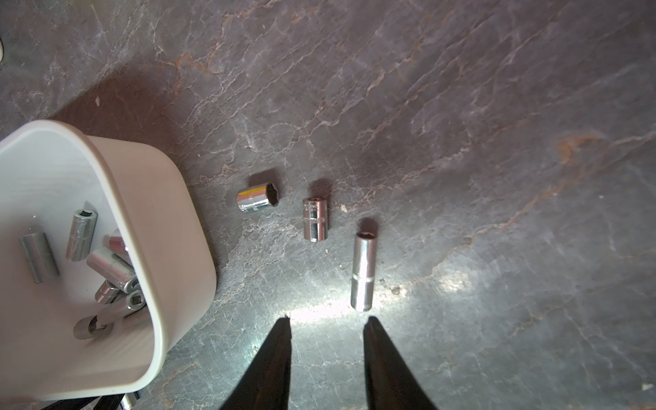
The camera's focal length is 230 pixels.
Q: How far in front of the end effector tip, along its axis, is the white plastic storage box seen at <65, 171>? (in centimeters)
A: roughly 12 cm
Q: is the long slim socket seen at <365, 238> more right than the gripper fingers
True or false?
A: true
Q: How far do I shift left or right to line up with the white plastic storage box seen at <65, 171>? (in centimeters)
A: left: 22 cm
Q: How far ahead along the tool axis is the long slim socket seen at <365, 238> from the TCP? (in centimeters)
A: roughly 6 cm
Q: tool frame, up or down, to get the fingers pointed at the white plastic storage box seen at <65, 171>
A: up
